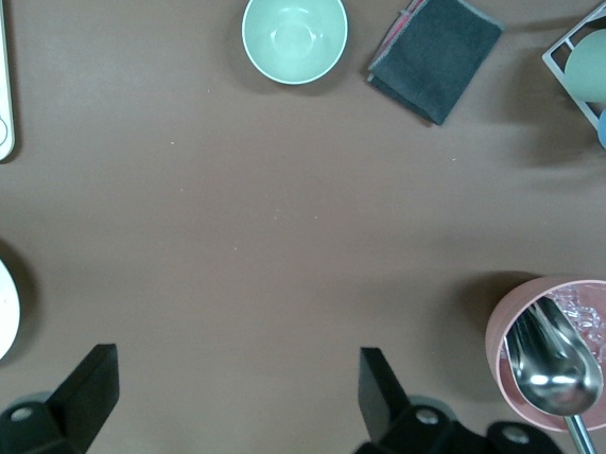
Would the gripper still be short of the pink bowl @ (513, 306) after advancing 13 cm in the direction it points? Yes
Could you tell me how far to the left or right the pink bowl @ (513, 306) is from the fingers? Right 12.0 in
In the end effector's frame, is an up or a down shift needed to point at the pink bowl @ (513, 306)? Down
